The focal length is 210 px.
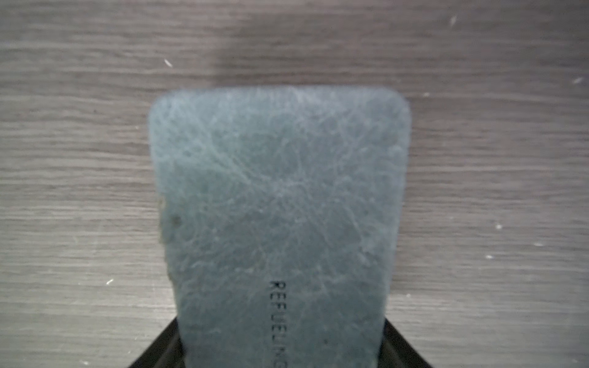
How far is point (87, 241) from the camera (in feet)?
0.318

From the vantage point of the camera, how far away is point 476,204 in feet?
0.284

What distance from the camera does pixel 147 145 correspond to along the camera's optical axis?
85 mm

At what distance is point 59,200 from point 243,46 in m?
0.103

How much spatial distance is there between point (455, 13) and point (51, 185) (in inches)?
6.74

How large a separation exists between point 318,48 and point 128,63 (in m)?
0.071

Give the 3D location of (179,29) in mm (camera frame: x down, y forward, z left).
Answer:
(-52, 74, 38)

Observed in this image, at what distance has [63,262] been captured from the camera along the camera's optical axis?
0.101 m

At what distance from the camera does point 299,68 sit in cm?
7.6

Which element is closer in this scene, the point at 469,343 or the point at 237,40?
the point at 237,40

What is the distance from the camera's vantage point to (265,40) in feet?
0.243

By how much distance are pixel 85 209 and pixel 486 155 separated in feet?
0.563

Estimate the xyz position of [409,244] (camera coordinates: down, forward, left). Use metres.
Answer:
(0.025, 0.092, -0.055)

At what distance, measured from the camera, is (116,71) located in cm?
7.8

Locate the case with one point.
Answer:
(281, 197)

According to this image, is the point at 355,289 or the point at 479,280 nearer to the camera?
the point at 355,289

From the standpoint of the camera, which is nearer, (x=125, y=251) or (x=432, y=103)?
(x=432, y=103)

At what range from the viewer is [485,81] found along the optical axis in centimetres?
7.5
